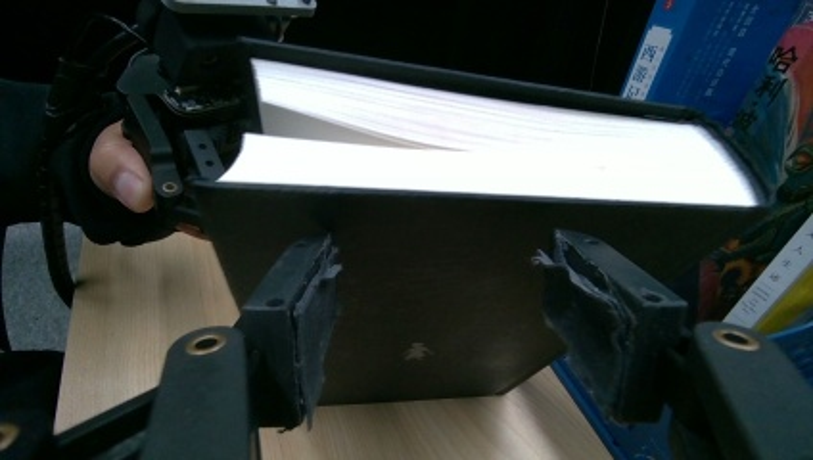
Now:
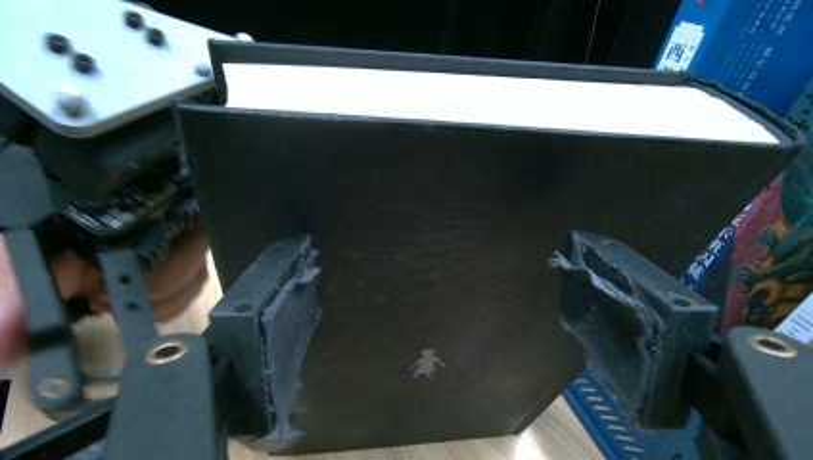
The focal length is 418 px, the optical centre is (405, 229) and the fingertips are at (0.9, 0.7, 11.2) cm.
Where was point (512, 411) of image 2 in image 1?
[497, 380]
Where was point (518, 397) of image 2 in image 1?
[502, 372]
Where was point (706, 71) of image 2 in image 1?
[676, 70]
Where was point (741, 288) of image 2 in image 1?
[713, 267]
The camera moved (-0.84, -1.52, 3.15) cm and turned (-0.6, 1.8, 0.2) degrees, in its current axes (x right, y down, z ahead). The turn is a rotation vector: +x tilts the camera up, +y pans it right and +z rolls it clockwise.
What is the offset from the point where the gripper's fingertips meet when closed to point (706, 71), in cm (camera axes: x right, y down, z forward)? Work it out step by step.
Same point in image 1: (676, 70)
Lens distortion: small
With the camera's turn undone = (676, 70) rotated by (0.6, -1.8, -0.2) degrees = (658, 67)
Parallax in x = 658 − 706 = -48 px
Pixels from centre = 658 − 405 = 253 px
Depth = (focal length × move right − pixels from centre × move ahead) ÷ parallax = (418 × (-0.84) − 253 × 3.15) ÷ (-48) = (-351.12 − 796.95) ÷ (-48) = -1148.07 ÷ (-48) = 23.9 cm
Right of the camera ≈ 17.4 cm
Down from the camera ≈ -9.2 cm
From the fingertips = (right, down, depth) − fingertips = (17.4, -9.2, 23.9) − (0.9, 0.7, 11.2) = (16.5, -9.9, 12.7) cm
Between the fingers? no
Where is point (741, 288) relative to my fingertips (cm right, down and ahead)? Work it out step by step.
Same point in image 1: (713, 267)
Lens distortion: small
With the camera's turn undone = (713, 267) rotated by (0.6, -1.8, -0.2) degrees = (693, 261)
Parallax in x = 693 − 741 = -48 px
Pixels from centre = 693 − 405 = 288 px
Depth = (focal length × move right − pixels from centre × move ahead) ÷ parallax = (418 × (-0.84) − 288 × 3.15) ÷ (-48) = (-351.12 − 907.2) ÷ (-48) = -1258.32 ÷ (-48) = 26.2 cm
Right of the camera = (x − centre x) × depth ÷ focal length = (741 − 405) × 26.2 ÷ 418 = 21.1 cm
Down from the camera = (y − centre y) × depth ÷ focal length = (288 − 229) × 26.2 ÷ 418 = 3.7 cm
From the fingertips = (right, down, depth) − fingertips = (21.1, 3.7, 26.2) − (0.9, 0.7, 11.2) = (20.2, 3.0, 15.0) cm
Between the fingers? no
